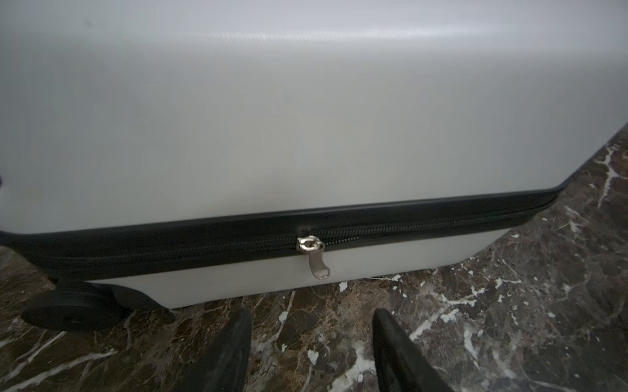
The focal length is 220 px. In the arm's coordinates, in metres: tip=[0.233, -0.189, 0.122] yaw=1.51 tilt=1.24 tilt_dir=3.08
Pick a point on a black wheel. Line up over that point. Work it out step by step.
Black wheel: at (57, 309)
Where the gripper would land: (311, 368)
Gap right in the picture ≈ -0.185 m
Gap up in the picture ≈ 0.025 m
Picture right, in the arm's axes = (cos(yaw), sin(yaw)) = (cos(1.51), sin(1.51)) = (0.061, 0.998)
Picture up, in the arm's axes = (-sin(yaw), cos(yaw)) = (-0.998, 0.061)
Move = gap right * picture right + gap up * picture up = -0.185 * (0.061, 0.998) + 0.025 * (-0.998, 0.061) = (-0.036, -0.183) m
Target = tip + move = (0.233, -0.189) + (-0.036, -0.183) = (0.197, -0.372) m
Length of the move = sqrt((-0.036)^2 + (-0.183)^2) = 0.187 m
Lined up before moving (within 0.02 m)? 0.187 >= 0.02, so no
